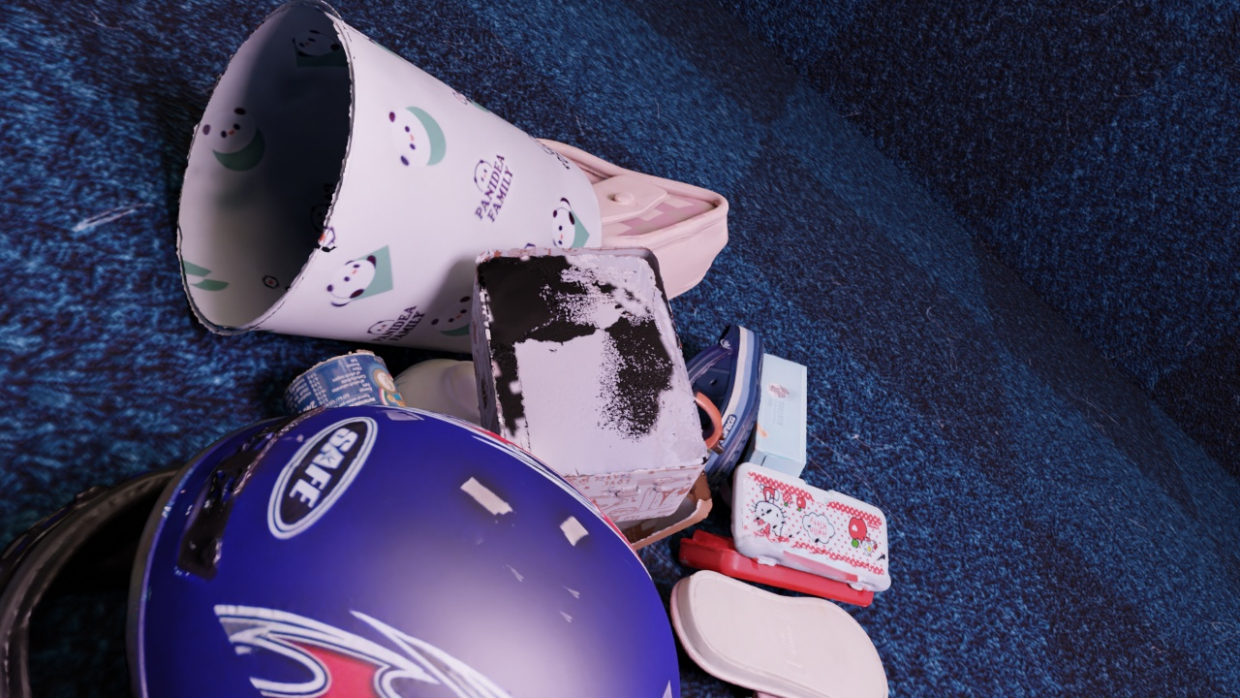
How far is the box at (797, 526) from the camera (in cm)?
80.5
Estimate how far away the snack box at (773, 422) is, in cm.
89.0
